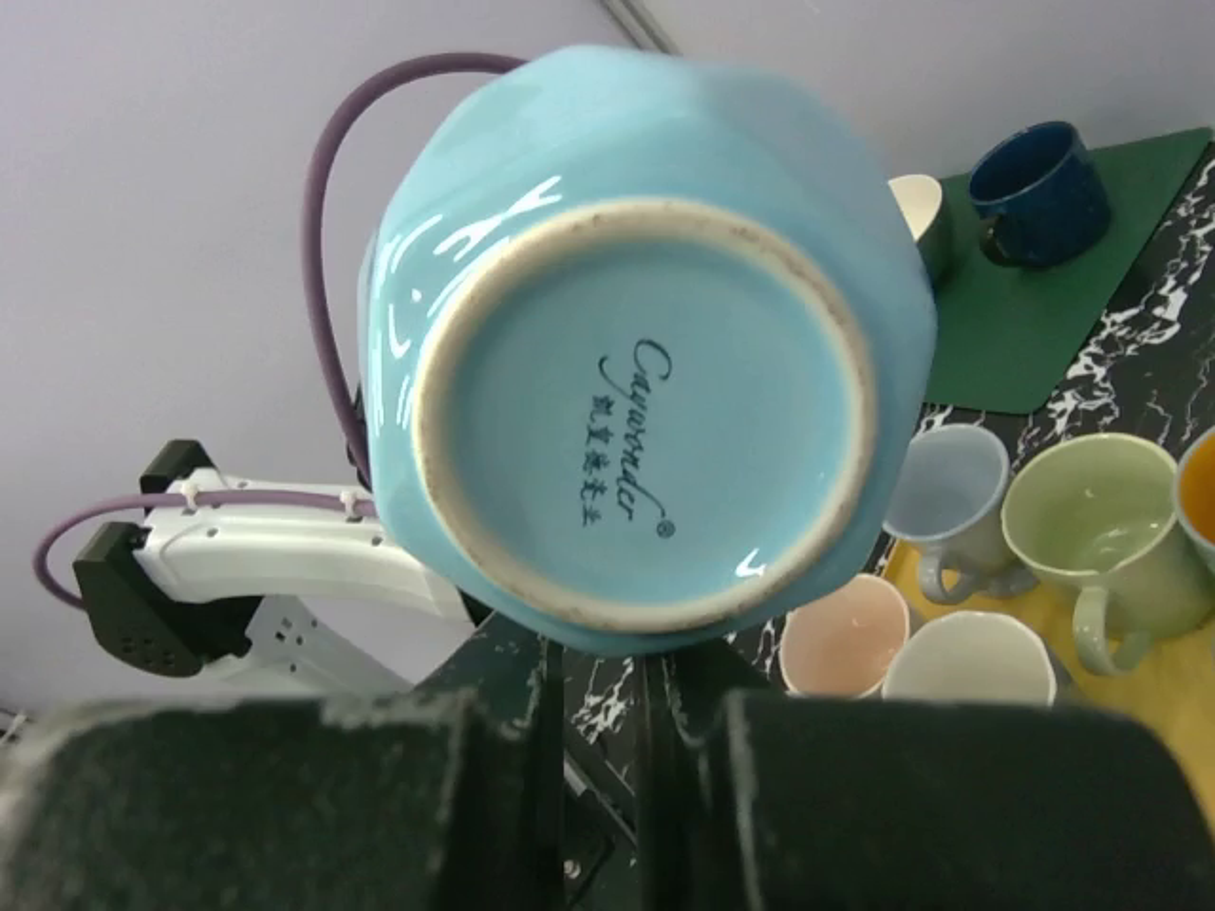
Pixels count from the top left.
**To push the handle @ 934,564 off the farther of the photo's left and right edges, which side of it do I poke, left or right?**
Right.

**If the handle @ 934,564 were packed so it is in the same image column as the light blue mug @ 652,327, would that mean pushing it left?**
Yes.

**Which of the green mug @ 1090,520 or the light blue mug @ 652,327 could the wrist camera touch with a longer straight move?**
The green mug.

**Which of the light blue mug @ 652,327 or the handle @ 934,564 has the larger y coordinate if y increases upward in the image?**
The light blue mug.

